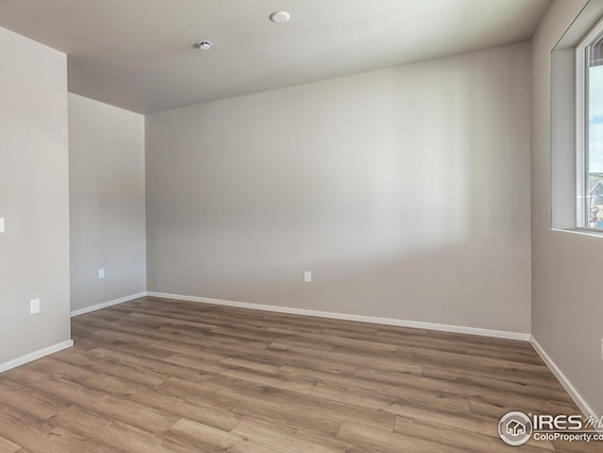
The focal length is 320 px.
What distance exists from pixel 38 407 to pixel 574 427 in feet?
9.88

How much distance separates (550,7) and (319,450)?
3.16 metres

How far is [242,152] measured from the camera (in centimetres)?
393

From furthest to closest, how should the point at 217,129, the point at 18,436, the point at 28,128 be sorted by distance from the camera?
1. the point at 217,129
2. the point at 28,128
3. the point at 18,436

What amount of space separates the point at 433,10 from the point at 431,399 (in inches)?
103

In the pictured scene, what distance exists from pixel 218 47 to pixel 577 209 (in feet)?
9.75

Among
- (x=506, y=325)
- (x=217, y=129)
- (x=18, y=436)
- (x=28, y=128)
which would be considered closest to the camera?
(x=18, y=436)

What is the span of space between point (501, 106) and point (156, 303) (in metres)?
4.44

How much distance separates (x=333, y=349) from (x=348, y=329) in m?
0.52

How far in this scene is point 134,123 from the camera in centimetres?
435

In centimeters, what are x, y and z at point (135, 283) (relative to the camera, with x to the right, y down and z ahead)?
(-238, 82, 441)

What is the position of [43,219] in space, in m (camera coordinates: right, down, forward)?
(-2.16, -0.06, 2.56)

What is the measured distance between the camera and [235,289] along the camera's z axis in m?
4.02

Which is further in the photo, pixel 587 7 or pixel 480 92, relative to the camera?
pixel 480 92

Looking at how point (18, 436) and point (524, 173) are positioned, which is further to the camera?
point (524, 173)

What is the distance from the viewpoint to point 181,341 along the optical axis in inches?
113

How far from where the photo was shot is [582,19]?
191 cm

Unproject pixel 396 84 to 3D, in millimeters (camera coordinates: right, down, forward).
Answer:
(949, -1421, 3195)

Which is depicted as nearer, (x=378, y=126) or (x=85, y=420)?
(x=85, y=420)

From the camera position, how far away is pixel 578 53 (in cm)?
217

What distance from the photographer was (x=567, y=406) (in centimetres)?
188

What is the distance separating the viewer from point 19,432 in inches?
63.4

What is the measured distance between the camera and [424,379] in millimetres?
2211
